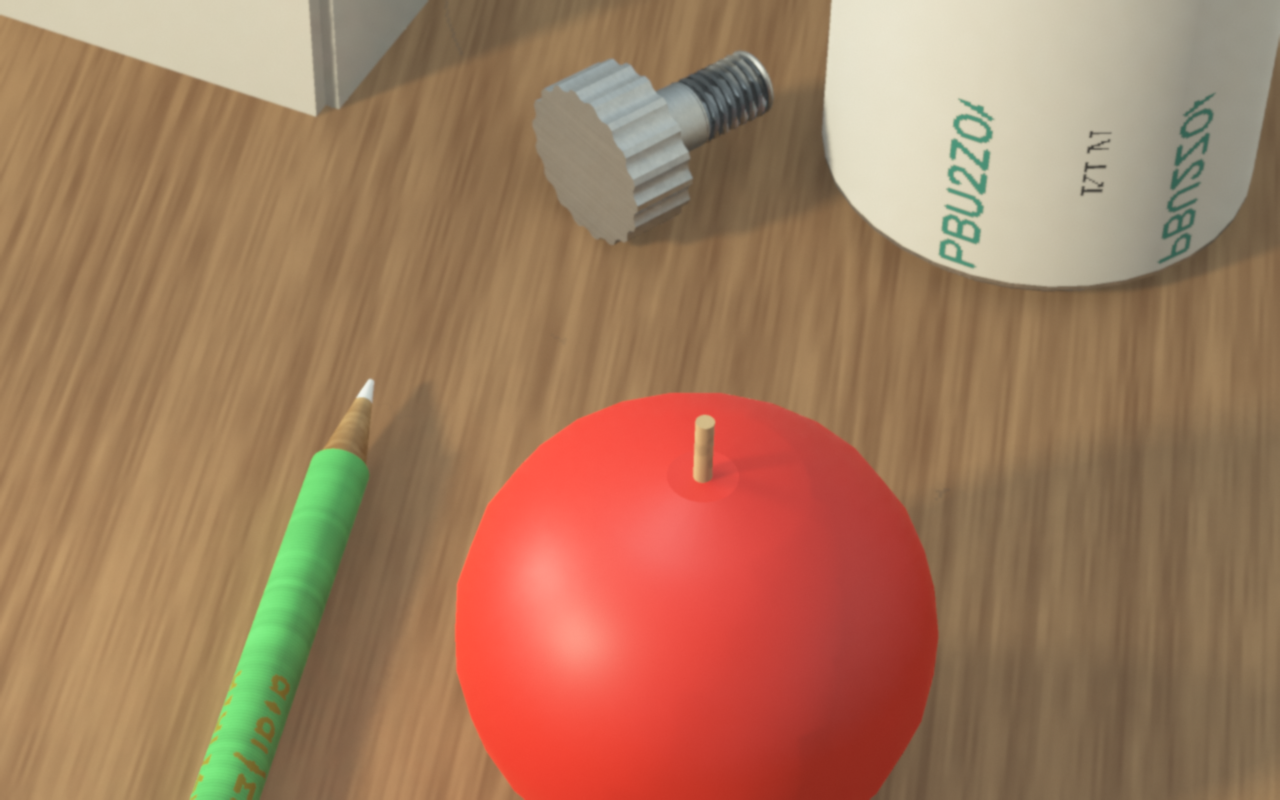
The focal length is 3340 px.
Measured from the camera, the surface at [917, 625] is 44.6 cm away.
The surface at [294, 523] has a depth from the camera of 50.5 cm.
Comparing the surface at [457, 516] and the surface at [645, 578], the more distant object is the surface at [457, 516].
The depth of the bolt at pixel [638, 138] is 54.4 cm.
